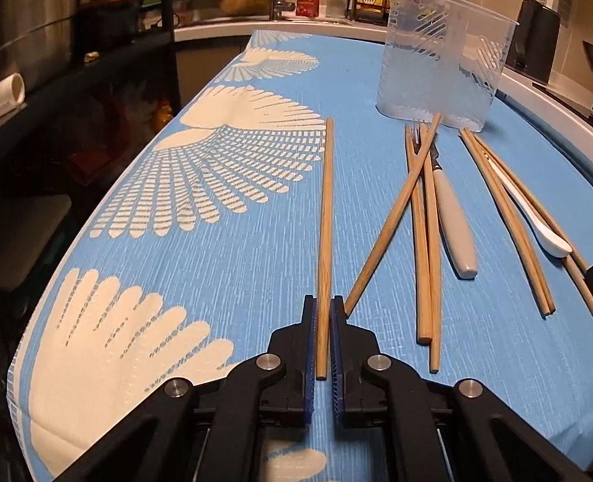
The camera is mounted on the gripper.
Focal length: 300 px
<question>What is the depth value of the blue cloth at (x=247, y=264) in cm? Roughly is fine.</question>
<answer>15</answer>
